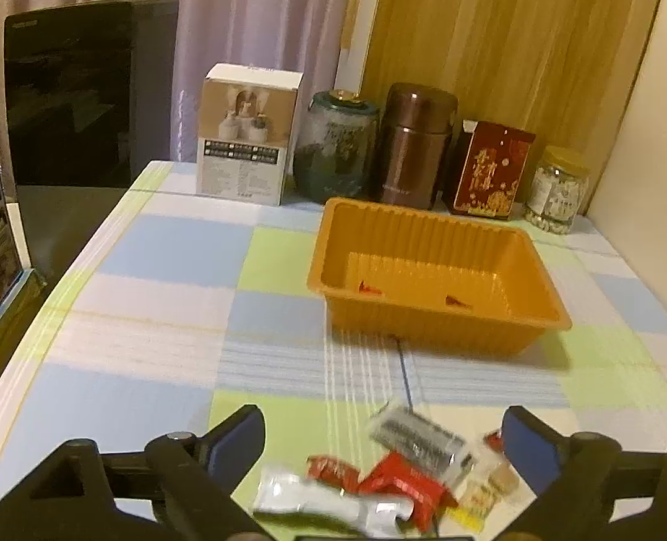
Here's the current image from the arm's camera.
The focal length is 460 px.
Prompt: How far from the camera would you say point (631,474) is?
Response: The camera is 7.6cm from point (631,474).

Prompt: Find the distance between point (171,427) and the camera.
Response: Approximately 34.5cm.

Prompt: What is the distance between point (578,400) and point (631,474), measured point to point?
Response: About 41.1cm.

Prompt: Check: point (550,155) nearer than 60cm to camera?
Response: No.

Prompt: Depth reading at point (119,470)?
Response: 8.5cm or so.

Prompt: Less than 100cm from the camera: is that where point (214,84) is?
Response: Yes.

